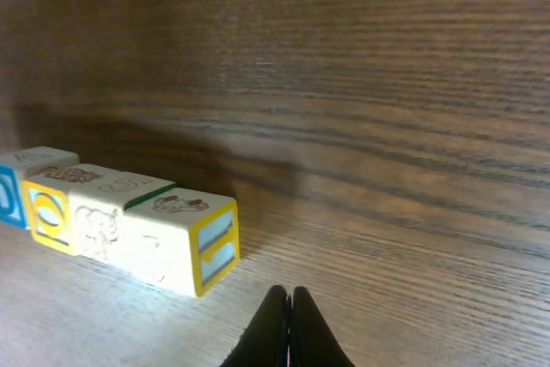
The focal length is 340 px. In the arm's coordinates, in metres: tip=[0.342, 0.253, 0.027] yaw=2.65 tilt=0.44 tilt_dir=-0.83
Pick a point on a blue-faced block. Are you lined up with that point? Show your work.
Blue-faced block: at (5, 169)
Spot straight below the gripper: (325, 247)
Error right in the image ≈ -0.139 m
Error up in the image ≈ 0.022 m
Image right, in the arm's axes = (cos(yaw), sin(yaw)) = (cos(2.65), sin(2.65)) = (-0.882, 0.472)
Image up, in the arm's axes = (-sin(yaw), cos(yaw)) = (-0.472, -0.882)
Move = error right × image right + error up × image up = -0.139 × (-0.882, 0.472) + 0.022 × (-0.472, -0.882) = (0.112, -0.085) m
Target = tip + move = (0.342, 0.253) + (0.112, -0.085) = (0.454, 0.168) m
Distance to move = √(0.112² + (-0.085)²) = 0.141 m
Lined up (within 0.02 m)? 0.141 ≥ 0.02, so no
